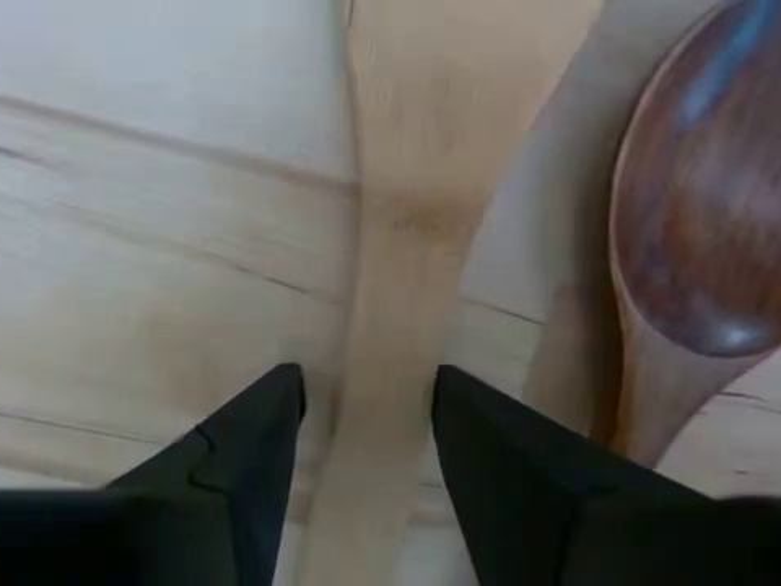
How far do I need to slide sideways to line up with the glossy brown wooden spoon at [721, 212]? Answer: right 5.8 cm
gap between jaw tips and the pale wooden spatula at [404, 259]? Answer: 2.9 cm
